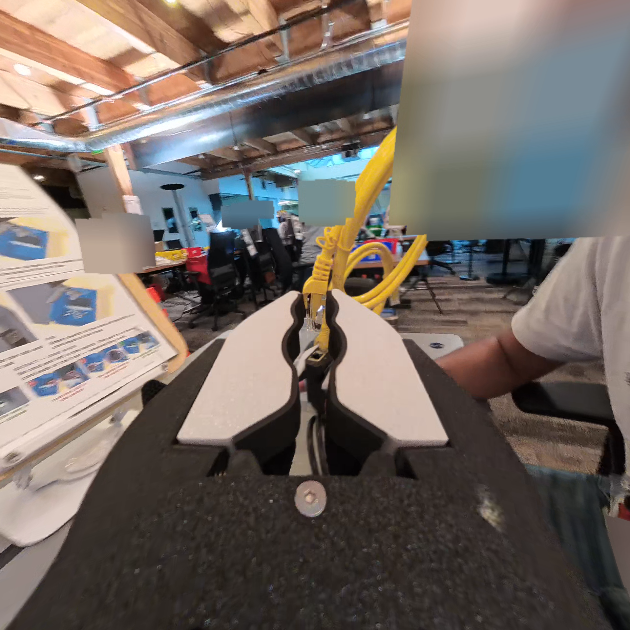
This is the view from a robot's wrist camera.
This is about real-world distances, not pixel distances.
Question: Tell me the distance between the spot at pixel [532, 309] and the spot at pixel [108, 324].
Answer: 0.666 m

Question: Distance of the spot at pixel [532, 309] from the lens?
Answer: 0.402 m

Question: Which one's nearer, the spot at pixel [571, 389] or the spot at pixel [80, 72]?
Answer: The spot at pixel [571, 389]

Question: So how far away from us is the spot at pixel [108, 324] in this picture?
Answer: 0.430 m

